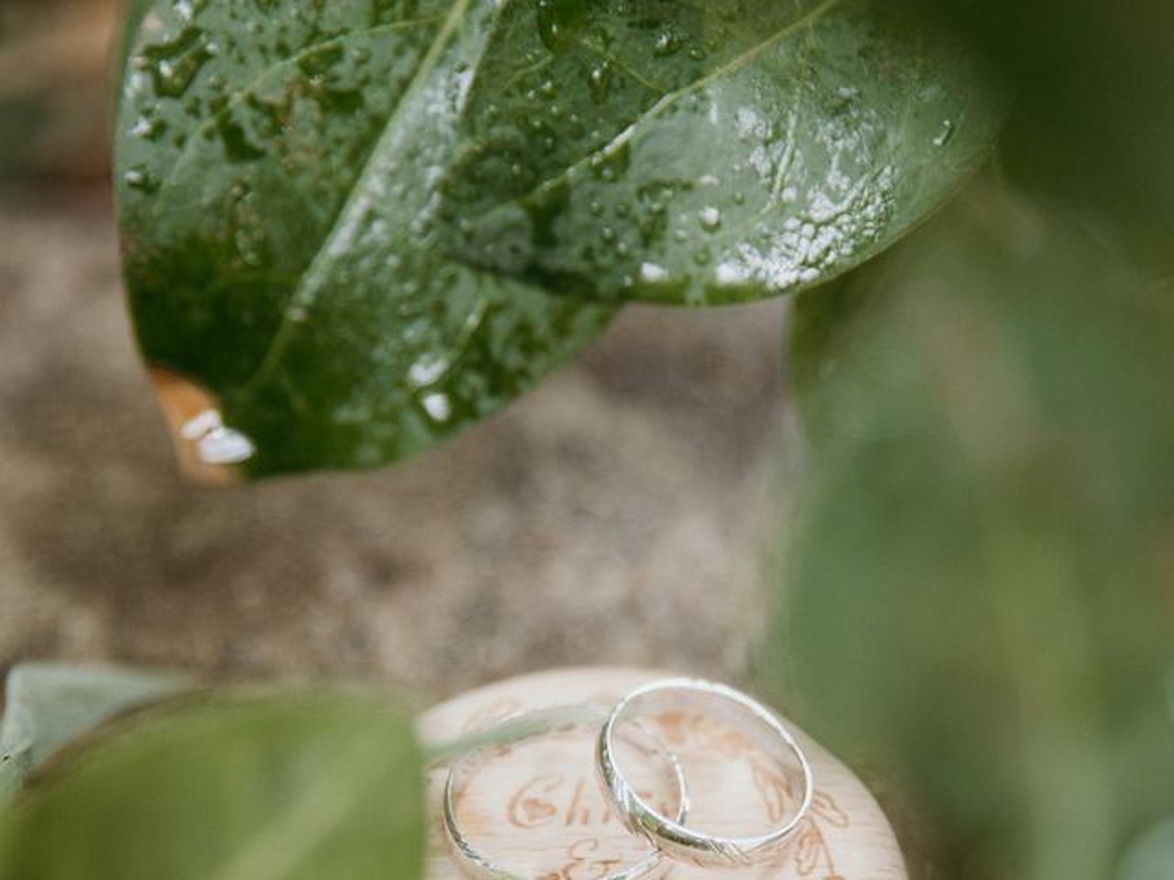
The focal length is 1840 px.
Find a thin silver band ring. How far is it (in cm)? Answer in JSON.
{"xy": [675, 827], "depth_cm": 16.9}
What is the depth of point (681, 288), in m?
0.160
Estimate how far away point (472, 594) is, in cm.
23.7
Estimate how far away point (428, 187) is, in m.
0.162
